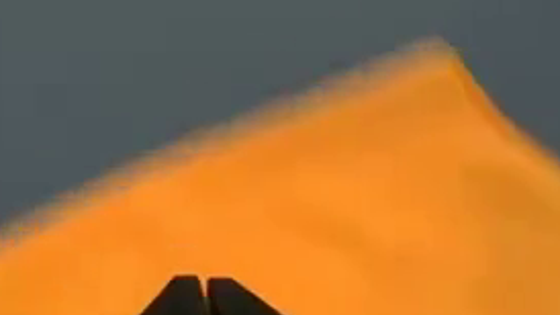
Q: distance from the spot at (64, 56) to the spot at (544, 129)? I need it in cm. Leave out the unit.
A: 22.4
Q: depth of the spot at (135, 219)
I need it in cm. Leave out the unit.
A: 25.5
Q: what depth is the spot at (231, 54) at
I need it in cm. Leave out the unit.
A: 33.6
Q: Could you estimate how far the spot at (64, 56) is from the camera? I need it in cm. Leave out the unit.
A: 33.1
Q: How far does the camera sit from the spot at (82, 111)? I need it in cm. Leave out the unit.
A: 30.3
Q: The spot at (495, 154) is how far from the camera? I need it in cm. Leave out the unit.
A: 28.5
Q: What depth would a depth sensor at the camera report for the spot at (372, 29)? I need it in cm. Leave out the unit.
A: 35.1
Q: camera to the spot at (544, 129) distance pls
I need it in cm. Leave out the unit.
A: 30.7
